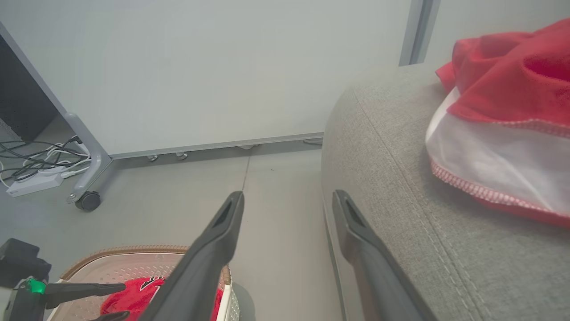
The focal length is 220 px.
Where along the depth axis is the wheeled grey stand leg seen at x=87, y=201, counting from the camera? 63.4 centimetres.
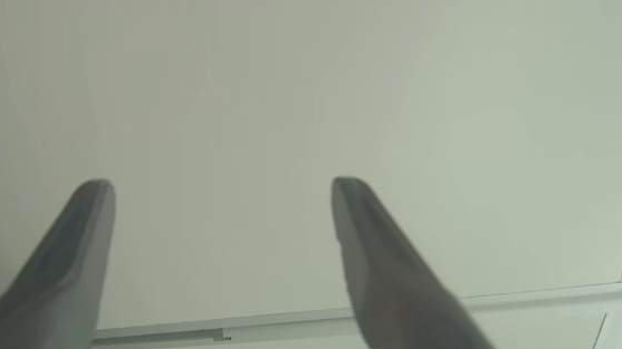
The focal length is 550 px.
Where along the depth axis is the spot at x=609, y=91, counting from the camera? 82.0 centimetres.
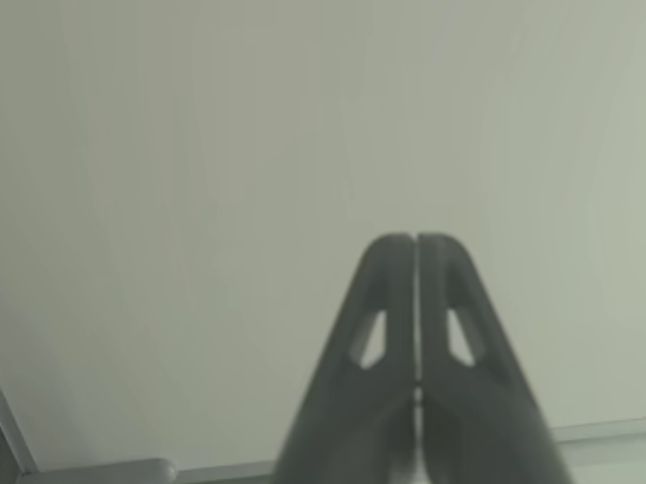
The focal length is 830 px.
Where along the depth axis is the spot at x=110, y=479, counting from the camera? 105.1 centimetres.
